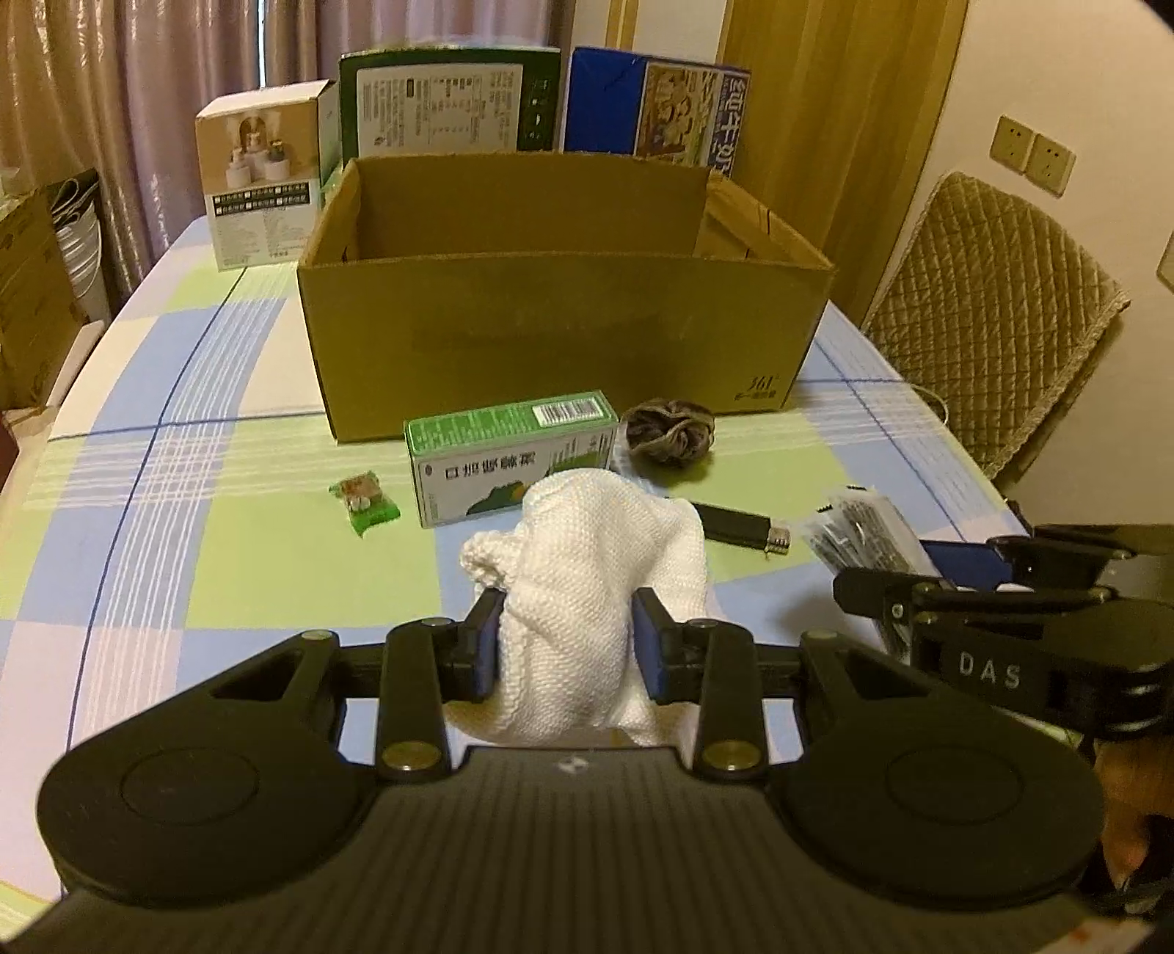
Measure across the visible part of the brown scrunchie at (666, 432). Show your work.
Real span ≈ 4.0 cm
Edge pixels: (665, 463), (671, 400)
Span in the image = √((671 − 665)² + (463 − 400)²) = 63 px
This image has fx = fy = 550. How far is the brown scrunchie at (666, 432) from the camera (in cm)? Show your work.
Distance = focal length × real span / span in the image = 550 × 4.0 / 63 = 34.9 cm
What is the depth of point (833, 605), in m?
0.294
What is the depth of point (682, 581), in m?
0.167
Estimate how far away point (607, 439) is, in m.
0.308
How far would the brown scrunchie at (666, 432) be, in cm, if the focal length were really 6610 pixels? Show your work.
Distance = focal length × real span / span in the image = 6610 × 4.0 / 63 = 419.7 cm
